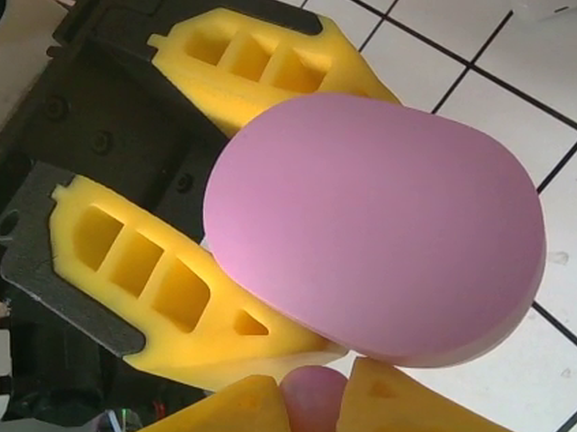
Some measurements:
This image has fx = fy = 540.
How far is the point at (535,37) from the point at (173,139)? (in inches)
11.9
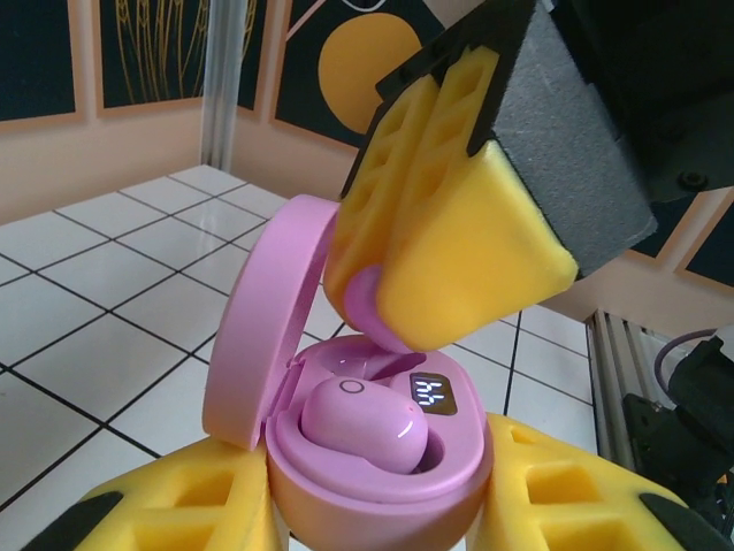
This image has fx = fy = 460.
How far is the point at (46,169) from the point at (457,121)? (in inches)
25.0
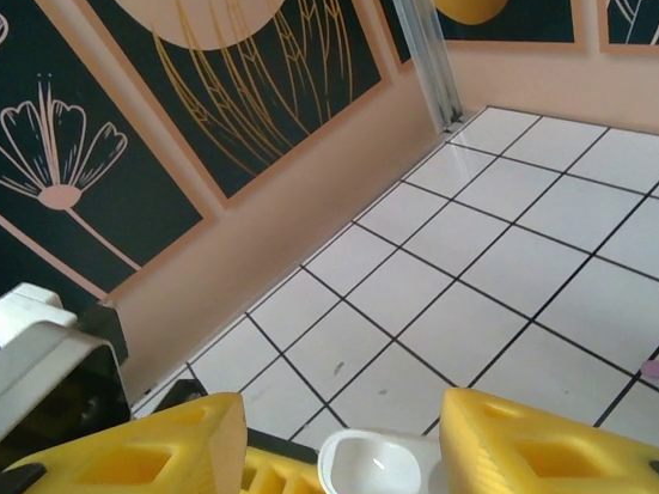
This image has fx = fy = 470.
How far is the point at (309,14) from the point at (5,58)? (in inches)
14.3
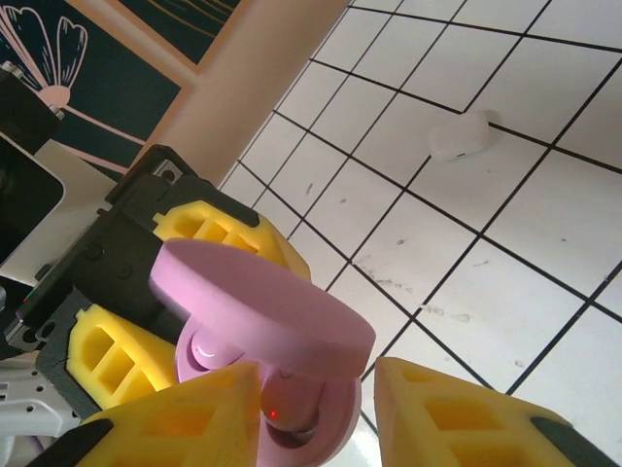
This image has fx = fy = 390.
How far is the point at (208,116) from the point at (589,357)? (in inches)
23.8
